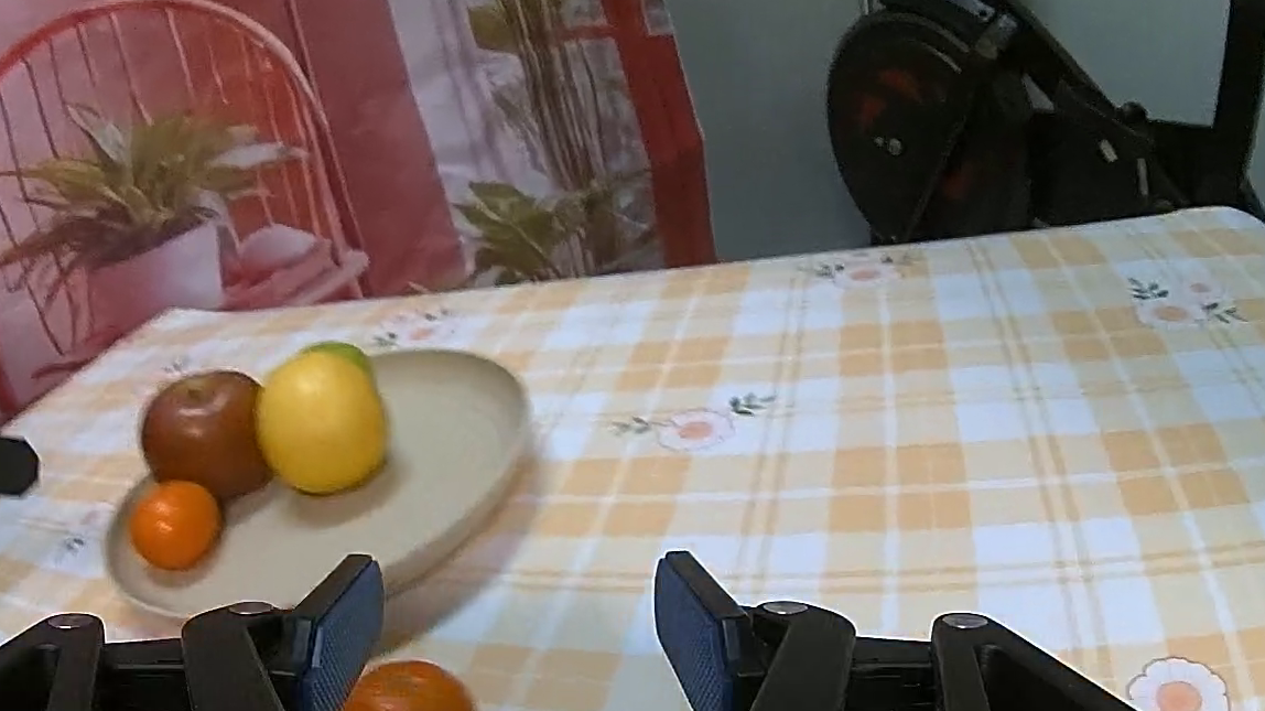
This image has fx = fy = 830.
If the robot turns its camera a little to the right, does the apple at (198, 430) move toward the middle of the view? no
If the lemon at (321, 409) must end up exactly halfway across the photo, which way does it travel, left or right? right
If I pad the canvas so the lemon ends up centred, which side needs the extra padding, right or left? left
